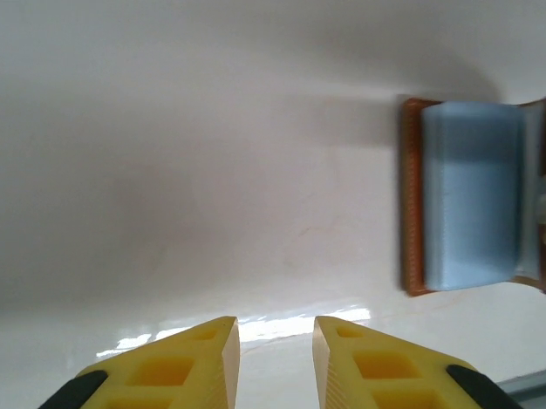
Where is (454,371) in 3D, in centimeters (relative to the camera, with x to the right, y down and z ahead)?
(3.3, 3.0, 6.1)

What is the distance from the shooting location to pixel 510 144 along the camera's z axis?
18.5cm

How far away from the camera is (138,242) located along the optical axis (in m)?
0.143

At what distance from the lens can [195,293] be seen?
0.495ft

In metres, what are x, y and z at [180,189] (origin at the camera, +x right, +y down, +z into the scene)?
(-0.040, -0.006, 0.148)

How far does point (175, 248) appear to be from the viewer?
148mm

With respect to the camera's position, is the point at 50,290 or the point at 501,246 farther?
the point at 501,246

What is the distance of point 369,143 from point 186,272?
110 millimetres

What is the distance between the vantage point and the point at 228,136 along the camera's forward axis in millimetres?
154

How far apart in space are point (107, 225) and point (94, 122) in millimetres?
42

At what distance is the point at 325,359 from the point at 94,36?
0.144 metres

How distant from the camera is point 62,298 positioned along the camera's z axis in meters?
0.134

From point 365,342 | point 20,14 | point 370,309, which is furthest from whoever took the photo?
point 370,309

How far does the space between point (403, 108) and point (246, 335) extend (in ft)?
0.462

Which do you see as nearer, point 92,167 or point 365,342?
point 365,342

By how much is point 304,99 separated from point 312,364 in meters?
0.130

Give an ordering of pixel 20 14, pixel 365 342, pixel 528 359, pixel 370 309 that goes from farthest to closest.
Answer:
pixel 528 359, pixel 370 309, pixel 20 14, pixel 365 342

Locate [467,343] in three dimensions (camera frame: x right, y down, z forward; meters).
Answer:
(0.115, 0.082, 0.200)

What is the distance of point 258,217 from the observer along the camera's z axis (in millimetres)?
159

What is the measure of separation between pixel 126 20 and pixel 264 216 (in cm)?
10.1

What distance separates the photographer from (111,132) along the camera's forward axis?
0.138 m

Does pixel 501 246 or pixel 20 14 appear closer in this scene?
pixel 20 14

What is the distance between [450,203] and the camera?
0.587ft
